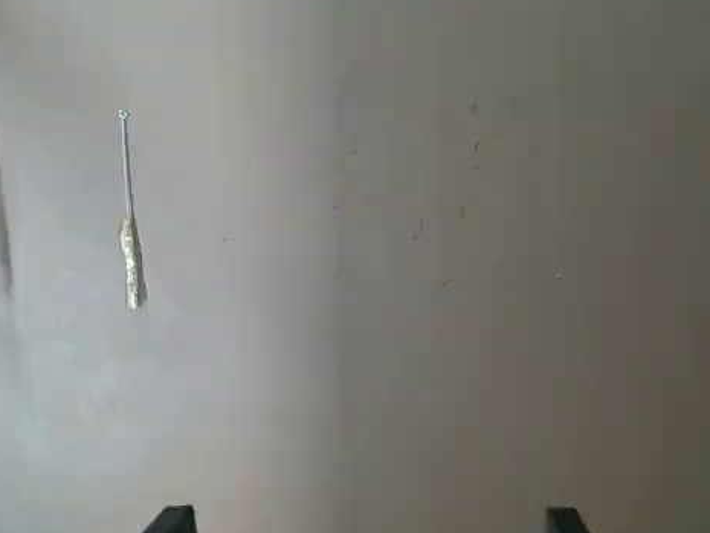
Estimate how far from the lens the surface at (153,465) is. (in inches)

~25.4in

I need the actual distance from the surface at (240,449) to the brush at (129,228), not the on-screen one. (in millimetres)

~256mm

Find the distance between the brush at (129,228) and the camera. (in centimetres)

~62.1cm

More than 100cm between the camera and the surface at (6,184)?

no

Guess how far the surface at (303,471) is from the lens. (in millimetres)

~624mm

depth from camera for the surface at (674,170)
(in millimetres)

~550mm

